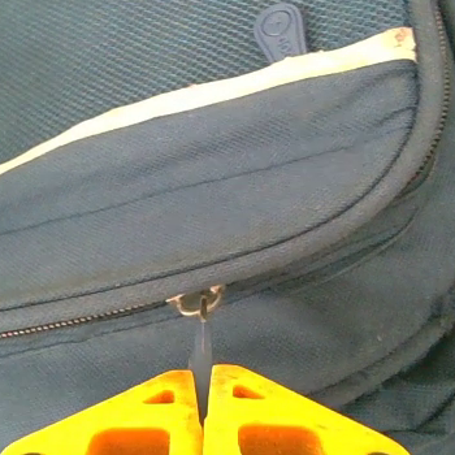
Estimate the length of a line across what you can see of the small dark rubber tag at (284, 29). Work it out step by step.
True size: about 1.3 cm
Edge pixels: (256, 39), (302, 24)
Size in pixels = sqrt((302 - 256)^2 + (39 - 24)^2) = 48 px
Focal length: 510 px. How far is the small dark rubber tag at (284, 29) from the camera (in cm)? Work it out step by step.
Distance from the camera = focal length * true size / size in pixels = 510 * 1.3 / 48 = 13.8 cm
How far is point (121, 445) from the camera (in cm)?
7.3
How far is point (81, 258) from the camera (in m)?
0.14
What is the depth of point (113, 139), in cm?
14.8
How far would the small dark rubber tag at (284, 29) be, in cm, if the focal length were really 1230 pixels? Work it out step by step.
Distance from the camera = focal length * true size / size in pixels = 1230 * 1.3 / 48 = 33.3 cm
